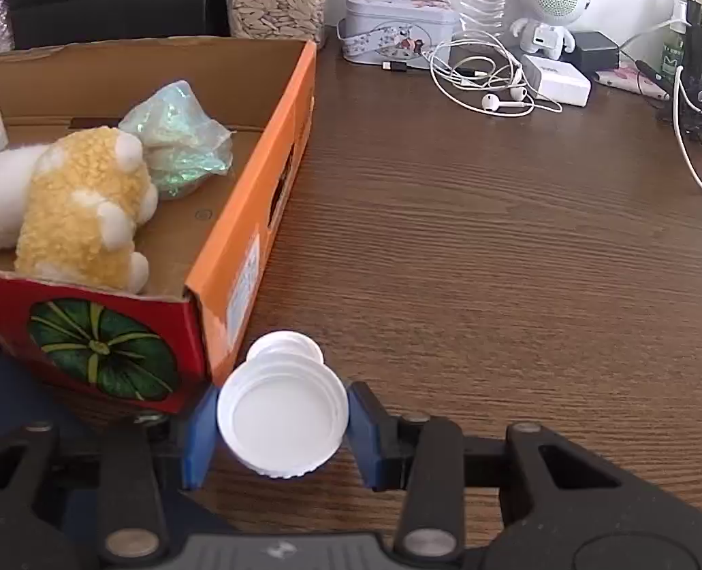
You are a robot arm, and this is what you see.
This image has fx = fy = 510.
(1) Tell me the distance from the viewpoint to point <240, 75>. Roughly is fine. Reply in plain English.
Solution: Relative to the camera, point <240, 75> sits at a depth of 12 in.
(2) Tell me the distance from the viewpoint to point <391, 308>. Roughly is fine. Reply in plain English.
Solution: Relative to the camera, point <391, 308> sits at a depth of 9 in.
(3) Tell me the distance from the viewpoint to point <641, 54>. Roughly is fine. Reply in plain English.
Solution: Relative to the camera, point <641, 54> sits at a depth of 21 in.
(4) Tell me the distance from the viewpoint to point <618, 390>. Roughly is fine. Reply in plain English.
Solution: Relative to the camera, point <618, 390> sits at a depth of 8 in.
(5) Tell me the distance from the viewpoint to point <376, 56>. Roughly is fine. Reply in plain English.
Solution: Relative to the camera, point <376, 56> sits at a depth of 18 in.
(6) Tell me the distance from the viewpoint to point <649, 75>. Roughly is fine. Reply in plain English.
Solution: Relative to the camera, point <649, 75> sits at a depth of 20 in.
